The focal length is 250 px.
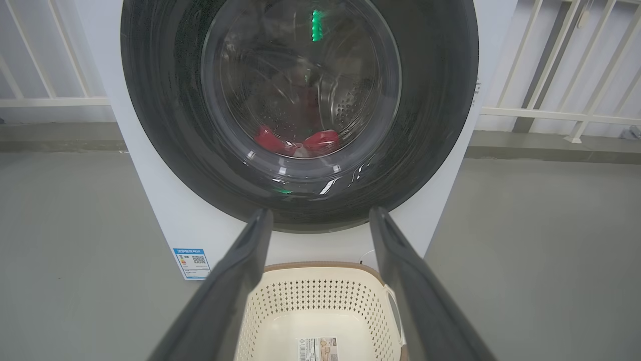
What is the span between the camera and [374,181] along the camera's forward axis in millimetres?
396

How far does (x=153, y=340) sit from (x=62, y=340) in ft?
0.643

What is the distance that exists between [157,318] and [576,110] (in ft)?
6.268

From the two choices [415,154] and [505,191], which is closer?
[415,154]

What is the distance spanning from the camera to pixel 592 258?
666mm

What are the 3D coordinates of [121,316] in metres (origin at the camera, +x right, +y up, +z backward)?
(-0.439, -0.304, -0.518)

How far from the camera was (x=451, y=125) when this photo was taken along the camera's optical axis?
342 mm

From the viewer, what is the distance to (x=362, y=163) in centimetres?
41.5

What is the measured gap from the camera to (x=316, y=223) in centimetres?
43.6

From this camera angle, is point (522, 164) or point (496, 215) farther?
point (522, 164)

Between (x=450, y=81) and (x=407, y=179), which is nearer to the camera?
(x=450, y=81)

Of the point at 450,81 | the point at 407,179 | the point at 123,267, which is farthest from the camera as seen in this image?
the point at 123,267

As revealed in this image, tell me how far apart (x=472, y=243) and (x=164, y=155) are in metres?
0.795

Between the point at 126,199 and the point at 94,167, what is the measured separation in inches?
14.19

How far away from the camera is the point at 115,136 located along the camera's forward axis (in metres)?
1.133

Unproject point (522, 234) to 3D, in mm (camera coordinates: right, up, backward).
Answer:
(628, -178, -746)

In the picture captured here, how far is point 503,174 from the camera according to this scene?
1.048 metres

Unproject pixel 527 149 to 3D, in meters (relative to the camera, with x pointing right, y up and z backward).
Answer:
(1.015, 0.139, -1.169)

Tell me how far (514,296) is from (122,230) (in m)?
1.093

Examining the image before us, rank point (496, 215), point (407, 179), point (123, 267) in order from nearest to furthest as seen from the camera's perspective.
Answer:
point (407, 179)
point (123, 267)
point (496, 215)

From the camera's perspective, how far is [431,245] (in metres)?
0.701

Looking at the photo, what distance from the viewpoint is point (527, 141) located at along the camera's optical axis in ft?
4.026

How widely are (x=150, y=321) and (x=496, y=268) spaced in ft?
2.765
